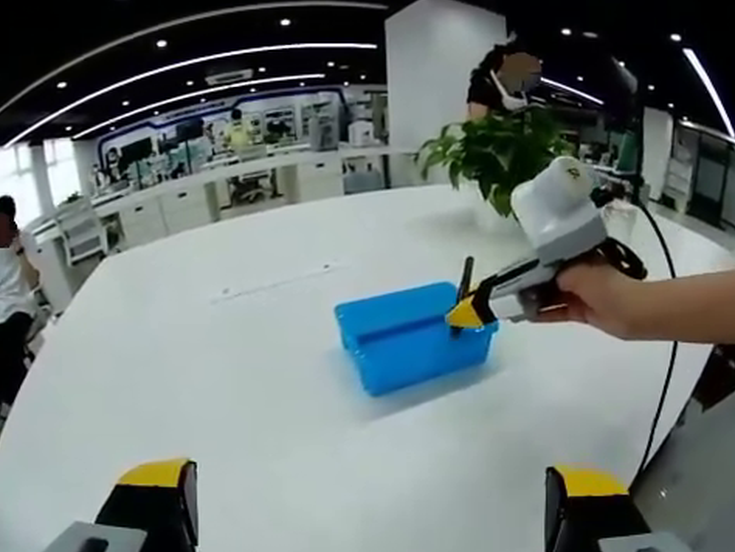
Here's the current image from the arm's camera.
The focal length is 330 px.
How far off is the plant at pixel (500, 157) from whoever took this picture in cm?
Approx. 62cm
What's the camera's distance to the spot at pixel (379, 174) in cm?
Approx. 370cm
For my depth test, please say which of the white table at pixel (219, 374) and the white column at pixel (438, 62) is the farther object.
The white column
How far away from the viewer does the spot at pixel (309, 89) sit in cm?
Approx. 463cm
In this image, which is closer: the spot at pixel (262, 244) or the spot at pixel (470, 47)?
The spot at pixel (262, 244)
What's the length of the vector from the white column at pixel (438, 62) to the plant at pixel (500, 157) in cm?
Approx. 261cm
